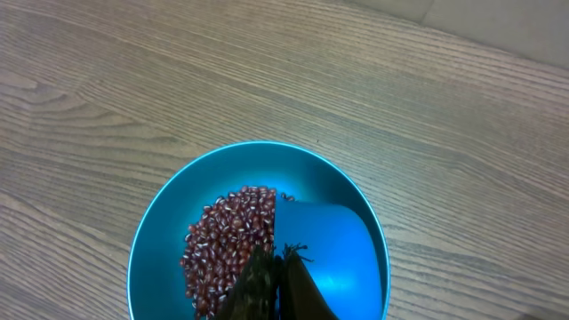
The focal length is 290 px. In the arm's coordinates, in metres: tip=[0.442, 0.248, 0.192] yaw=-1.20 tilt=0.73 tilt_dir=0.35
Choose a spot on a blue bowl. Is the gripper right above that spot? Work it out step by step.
Blue bowl: pixel (277, 164)
Where the gripper would land: (278, 252)
Gap right in the picture ≈ -0.001 m
Gap up in the picture ≈ 0.068 m
Picture right, in the arm's axes = (cos(yaw), sin(yaw)) = (cos(-1.20), sin(-1.20)) = (0.362, -0.932)
Picture up, in the arm's axes = (-sin(yaw), cos(yaw)) = (0.932, 0.362)
Move = gap right × picture right + gap up × picture up = -0.001 × (0.362, -0.932) + 0.068 × (0.932, 0.362) = (0.063, 0.026) m
New position = tip + move = (0.442, 0.248) + (0.063, 0.026) = (0.505, 0.274) m
Distance to move = √(0.063² + 0.026²) = 0.068 m
Lined up (within 0.02 m)? 0.068 ≥ 0.02, so no
